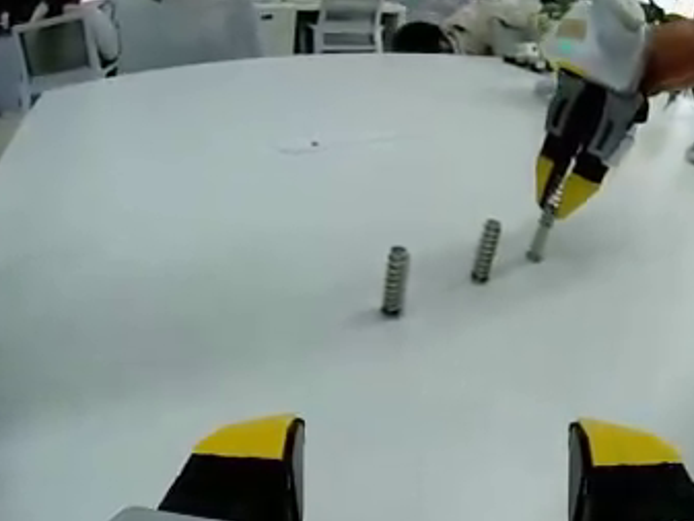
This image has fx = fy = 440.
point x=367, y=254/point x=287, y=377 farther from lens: Point x=367, y=254
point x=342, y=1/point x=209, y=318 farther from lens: Point x=342, y=1
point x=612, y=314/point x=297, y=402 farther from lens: Point x=612, y=314
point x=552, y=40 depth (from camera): 26.2 centimeters
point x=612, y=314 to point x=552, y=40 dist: 24.0 centimeters
